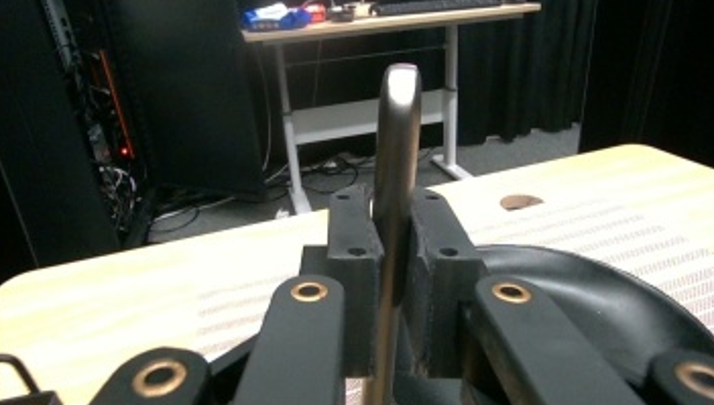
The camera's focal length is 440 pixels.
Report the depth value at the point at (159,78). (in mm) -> Approximately 1605 mm.
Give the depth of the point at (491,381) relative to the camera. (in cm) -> Roughly 7.0 cm from the viewpoint.
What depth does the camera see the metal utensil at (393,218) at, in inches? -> The camera is 3.7 in from the metal utensil at (393,218).
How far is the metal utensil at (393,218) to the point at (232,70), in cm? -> They're about 149.7 cm apart.
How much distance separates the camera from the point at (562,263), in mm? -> Maybe 361 mm.
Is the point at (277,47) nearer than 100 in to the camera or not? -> yes
